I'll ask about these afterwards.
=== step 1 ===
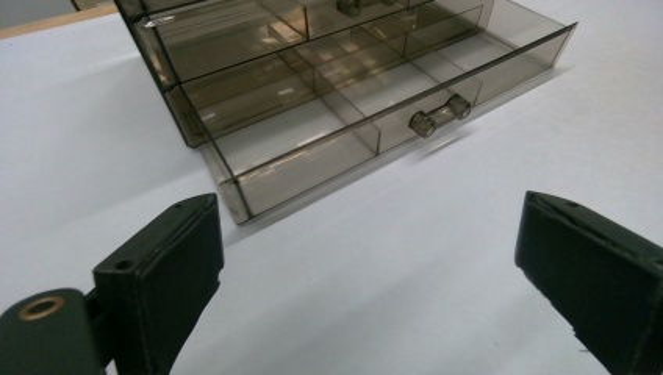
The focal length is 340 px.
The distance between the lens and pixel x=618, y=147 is 0.178 meters.
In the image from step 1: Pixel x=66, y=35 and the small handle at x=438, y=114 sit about 0.317 meters from each other.
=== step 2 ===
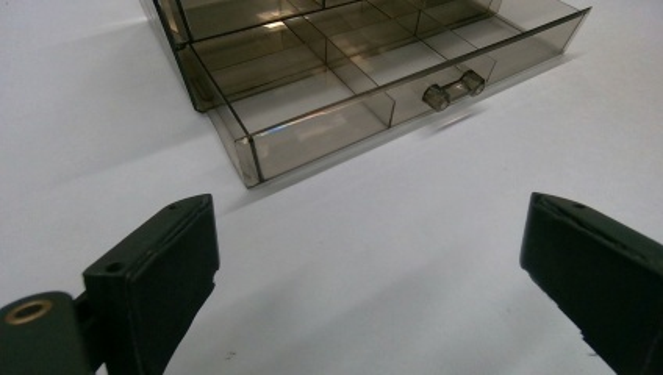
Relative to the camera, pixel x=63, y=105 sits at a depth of 0.191 meters.
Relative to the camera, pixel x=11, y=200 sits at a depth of 0.149 meters.
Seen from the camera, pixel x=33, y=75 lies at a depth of 0.208 meters.
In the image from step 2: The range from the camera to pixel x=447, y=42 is 0.236 meters.
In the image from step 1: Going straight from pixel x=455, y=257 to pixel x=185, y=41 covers 0.153 meters.
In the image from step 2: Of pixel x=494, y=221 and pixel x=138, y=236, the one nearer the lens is pixel x=138, y=236.
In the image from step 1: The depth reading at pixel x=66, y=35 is 0.287 meters.
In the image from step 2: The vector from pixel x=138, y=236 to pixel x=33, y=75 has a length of 0.220 meters.
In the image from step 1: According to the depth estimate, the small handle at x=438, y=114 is 0.175 meters from the camera.
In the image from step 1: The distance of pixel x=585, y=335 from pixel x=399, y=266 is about 0.072 meters.
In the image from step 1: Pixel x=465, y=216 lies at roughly 0.155 meters from the camera.
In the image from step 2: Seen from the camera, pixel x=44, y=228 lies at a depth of 0.140 meters.
